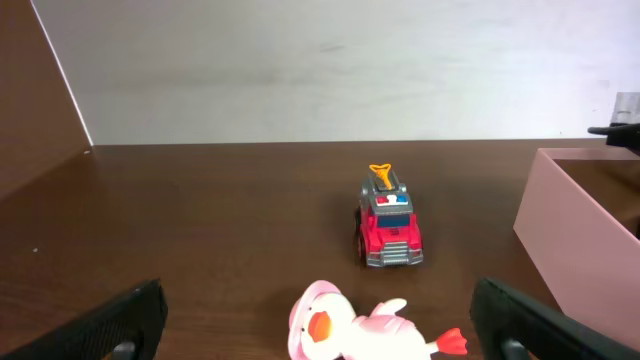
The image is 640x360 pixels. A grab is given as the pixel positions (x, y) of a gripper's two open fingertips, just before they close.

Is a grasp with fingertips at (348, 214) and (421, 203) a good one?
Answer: Yes

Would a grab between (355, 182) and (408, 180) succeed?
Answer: No

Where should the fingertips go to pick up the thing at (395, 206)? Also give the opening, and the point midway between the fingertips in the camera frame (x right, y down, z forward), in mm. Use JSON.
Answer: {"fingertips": [[354, 214], [423, 211]], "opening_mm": 73, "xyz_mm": [72, 34, 346]}

